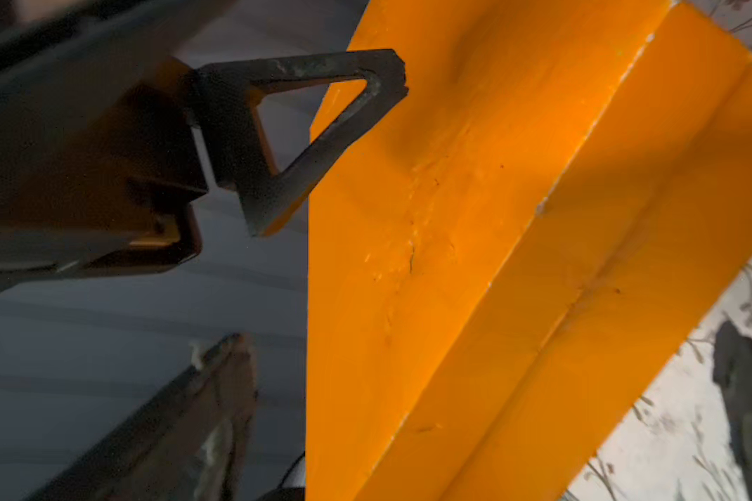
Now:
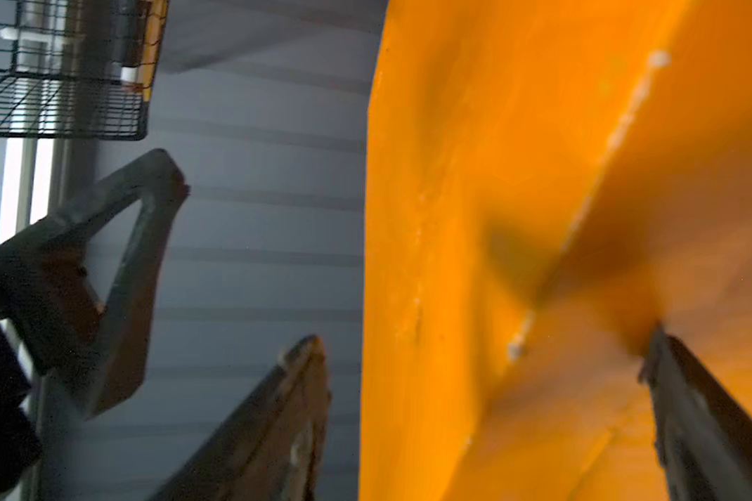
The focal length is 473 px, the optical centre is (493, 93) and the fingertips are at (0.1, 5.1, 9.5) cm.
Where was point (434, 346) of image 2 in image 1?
[440, 256]
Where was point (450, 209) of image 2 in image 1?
[454, 164]
